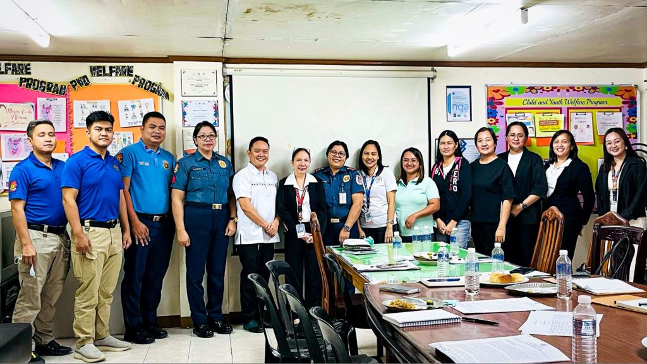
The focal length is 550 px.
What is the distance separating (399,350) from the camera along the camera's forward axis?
6.50 ft

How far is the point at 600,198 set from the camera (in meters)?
5.53

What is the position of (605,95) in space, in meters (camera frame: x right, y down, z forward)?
(3.09, -0.95, 6.05)

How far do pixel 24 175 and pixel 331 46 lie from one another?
108 inches

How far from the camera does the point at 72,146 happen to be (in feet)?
16.9

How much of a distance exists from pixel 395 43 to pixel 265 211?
6.34 ft

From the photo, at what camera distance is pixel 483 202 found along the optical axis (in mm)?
5277

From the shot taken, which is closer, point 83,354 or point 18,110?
point 83,354

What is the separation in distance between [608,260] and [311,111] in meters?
3.09

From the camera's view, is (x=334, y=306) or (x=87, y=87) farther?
(x=87, y=87)

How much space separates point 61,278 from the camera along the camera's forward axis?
4.39 metres

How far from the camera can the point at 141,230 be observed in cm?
474

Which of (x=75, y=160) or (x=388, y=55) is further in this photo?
(x=388, y=55)

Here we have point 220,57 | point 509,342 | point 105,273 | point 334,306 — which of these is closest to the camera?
point 509,342

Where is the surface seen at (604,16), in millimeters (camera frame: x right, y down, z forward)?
(2112, -1242, 4156)

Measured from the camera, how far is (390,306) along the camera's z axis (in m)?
2.25

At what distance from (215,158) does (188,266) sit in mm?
1015

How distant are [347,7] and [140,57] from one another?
2.40 m

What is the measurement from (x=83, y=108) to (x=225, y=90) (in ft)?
4.36

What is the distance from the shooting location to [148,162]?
191 inches

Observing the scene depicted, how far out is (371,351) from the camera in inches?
173

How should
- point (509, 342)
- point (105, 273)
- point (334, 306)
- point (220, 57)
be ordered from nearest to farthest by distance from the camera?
point (509, 342) < point (334, 306) < point (105, 273) < point (220, 57)

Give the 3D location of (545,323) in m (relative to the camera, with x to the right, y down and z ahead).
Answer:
(0.80, 0.51, 2.00)
